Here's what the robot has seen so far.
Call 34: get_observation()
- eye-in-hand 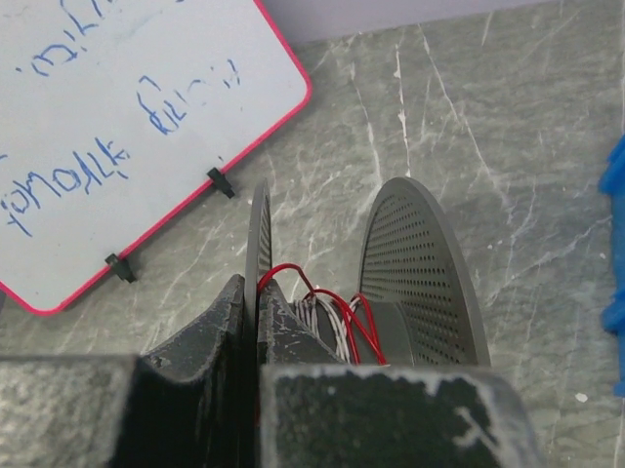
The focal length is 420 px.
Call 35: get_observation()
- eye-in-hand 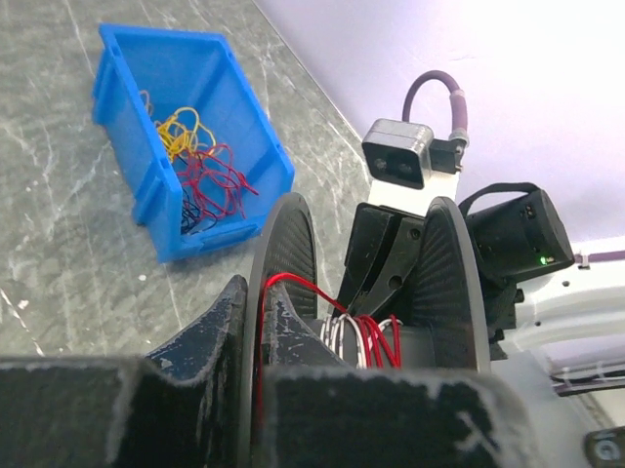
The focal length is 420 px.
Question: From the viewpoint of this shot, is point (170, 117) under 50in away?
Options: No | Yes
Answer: Yes

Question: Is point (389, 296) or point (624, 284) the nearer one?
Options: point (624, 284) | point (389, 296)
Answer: point (389, 296)

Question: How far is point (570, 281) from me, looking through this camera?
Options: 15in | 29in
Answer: 15in

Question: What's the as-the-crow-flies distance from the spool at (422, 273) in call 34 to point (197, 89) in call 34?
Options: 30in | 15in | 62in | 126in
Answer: 15in

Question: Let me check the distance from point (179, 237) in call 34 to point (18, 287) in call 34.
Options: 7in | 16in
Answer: 7in

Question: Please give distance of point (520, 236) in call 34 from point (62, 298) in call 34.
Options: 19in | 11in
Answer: 19in

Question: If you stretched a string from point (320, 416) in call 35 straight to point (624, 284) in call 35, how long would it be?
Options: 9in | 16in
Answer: 16in

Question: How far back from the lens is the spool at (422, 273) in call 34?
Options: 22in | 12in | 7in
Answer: 7in

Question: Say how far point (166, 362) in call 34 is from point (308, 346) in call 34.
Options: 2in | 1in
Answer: 1in

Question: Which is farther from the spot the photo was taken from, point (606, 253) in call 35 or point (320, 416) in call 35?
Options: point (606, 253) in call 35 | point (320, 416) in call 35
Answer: point (606, 253) in call 35

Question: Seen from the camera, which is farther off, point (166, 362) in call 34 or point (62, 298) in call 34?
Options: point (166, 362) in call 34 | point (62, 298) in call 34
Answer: point (62, 298) in call 34

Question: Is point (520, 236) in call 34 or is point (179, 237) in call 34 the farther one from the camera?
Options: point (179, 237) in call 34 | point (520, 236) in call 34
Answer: point (179, 237) in call 34

